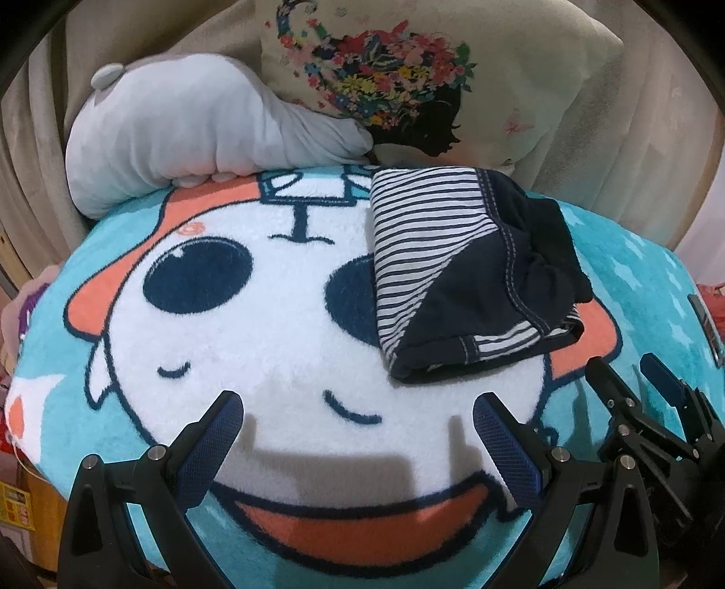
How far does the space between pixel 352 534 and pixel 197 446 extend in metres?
0.086

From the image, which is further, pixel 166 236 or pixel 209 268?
pixel 166 236

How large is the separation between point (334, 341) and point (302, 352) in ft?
0.067

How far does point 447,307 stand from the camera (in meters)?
0.145

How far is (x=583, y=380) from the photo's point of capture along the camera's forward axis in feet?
0.489

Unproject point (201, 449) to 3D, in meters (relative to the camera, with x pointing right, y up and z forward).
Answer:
(-0.051, -0.045, 0.072)

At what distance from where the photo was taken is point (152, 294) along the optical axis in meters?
0.185

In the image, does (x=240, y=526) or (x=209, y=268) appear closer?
(x=240, y=526)

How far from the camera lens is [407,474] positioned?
0.399 ft

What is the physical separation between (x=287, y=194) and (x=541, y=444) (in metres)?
0.294

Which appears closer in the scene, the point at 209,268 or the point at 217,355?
the point at 217,355

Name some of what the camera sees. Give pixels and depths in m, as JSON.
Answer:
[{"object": "teal cartoon-face blanket", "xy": [281, 345], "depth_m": 0.166}, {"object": "floral pillow", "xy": [408, 77], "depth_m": 0.182}, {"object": "grey plush cushion", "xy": [190, 127], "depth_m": 0.204}, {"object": "pants", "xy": [467, 267], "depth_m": 0.155}]

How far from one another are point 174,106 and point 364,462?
0.349 m

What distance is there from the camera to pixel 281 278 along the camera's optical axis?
0.656ft

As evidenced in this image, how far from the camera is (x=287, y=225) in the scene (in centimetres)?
23.8

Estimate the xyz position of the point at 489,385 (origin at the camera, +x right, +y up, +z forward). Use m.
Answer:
(0.078, -0.044, 0.150)

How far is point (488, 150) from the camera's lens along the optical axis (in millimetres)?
255

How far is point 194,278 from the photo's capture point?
198 millimetres
